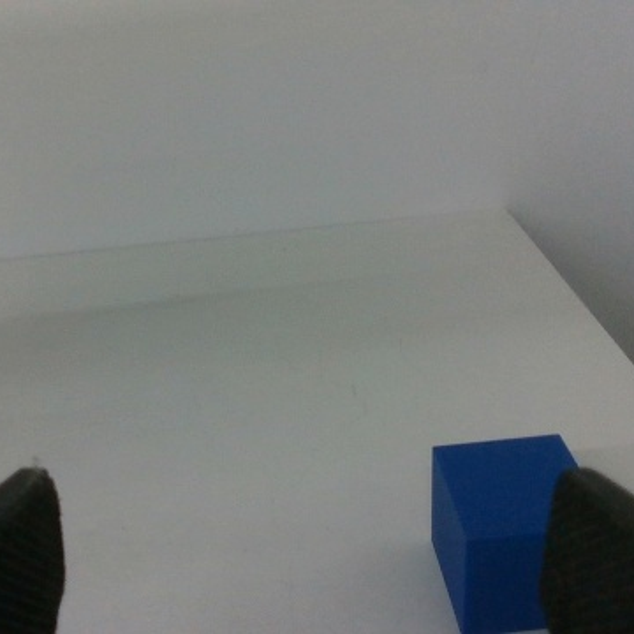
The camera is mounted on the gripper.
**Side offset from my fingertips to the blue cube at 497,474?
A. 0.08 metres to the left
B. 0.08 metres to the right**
B. 0.08 metres to the right

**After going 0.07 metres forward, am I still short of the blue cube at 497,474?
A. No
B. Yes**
B. Yes

